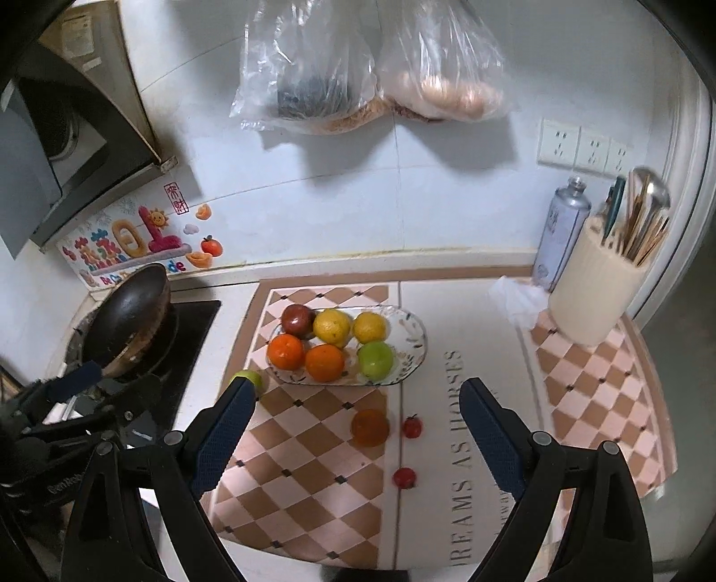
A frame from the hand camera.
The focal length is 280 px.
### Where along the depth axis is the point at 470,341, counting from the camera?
17.8 inches.

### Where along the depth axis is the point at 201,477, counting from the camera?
2.4 inches.

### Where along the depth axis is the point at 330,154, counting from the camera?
16.5 inches.

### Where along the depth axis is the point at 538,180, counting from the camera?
15.8 inches.

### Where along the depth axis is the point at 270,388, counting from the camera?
17.6 inches.

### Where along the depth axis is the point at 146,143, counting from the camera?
11.6 inches.

